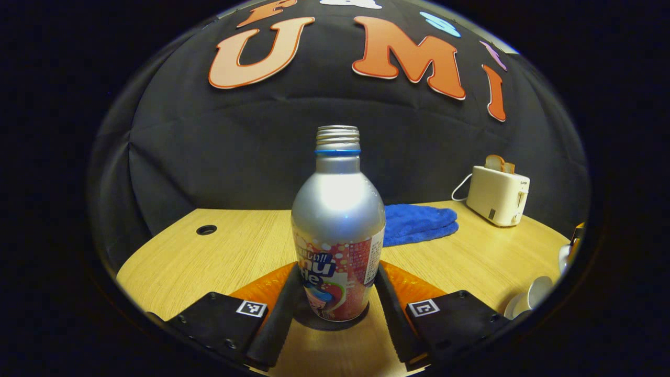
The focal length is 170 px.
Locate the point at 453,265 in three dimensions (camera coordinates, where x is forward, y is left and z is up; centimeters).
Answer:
(22.3, -21.8, -15.6)

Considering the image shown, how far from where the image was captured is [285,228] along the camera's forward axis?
0.373 meters

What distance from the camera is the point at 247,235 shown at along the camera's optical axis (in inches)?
12.95

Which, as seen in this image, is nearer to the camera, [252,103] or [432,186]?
[252,103]

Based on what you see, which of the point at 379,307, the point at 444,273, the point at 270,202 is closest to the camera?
the point at 379,307

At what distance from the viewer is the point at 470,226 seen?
32.9 centimetres

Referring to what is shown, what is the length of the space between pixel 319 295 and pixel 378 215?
82 mm

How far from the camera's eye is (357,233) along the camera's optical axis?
0.083m

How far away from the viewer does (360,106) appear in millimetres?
349

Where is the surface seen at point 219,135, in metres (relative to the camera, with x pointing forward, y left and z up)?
(0.344, 0.309, 0.166)

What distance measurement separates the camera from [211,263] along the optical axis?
8.84 inches

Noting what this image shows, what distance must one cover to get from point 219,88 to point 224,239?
17.43 inches

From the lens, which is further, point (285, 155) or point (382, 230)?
point (285, 155)

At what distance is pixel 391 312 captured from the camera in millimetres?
67

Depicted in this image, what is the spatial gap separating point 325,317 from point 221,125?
19.27 inches

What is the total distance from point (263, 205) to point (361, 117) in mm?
374

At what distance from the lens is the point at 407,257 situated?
268 millimetres

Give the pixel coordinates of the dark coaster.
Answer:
(334, 326)
